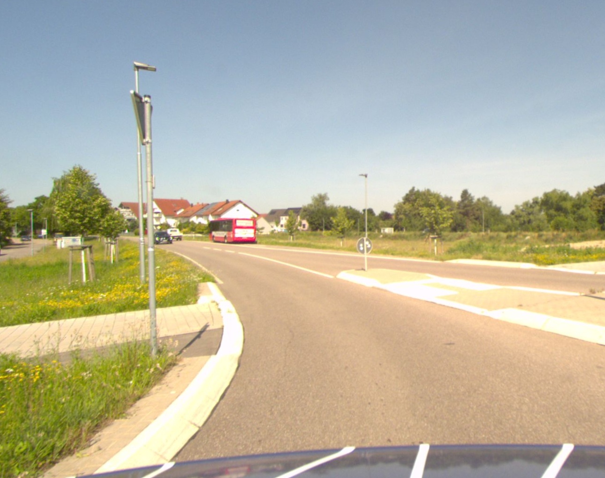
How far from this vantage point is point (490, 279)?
13570mm

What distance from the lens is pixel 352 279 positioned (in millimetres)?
13925

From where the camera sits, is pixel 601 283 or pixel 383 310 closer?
pixel 383 310

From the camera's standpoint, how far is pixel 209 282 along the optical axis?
15.9 meters

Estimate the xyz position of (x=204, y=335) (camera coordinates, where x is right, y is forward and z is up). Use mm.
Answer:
(-1512, 8108, -1643)

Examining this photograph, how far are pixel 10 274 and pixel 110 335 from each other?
21.4 meters

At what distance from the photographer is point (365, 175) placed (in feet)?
92.0

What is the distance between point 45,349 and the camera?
830 centimetres

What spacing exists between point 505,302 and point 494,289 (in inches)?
95.8

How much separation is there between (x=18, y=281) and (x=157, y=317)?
57.0 feet

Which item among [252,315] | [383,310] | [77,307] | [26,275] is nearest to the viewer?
[383,310]

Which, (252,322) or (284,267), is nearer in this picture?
(252,322)

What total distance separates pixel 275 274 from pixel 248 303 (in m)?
6.95

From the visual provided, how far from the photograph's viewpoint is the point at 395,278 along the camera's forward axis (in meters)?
13.2

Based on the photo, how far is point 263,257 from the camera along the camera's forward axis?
28.3 metres

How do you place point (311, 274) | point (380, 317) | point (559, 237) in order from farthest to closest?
point (559, 237)
point (311, 274)
point (380, 317)

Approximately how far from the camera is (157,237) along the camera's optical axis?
61392mm

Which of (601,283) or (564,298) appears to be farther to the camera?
(601,283)

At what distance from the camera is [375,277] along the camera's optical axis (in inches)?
551

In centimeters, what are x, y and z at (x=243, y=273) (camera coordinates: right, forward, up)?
(-220, 1979, -147)

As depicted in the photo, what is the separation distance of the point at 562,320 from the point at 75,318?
9540 mm

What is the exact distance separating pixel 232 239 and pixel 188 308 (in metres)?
41.5

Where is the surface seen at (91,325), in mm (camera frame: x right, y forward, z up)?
(-3860, 9902, -1686)
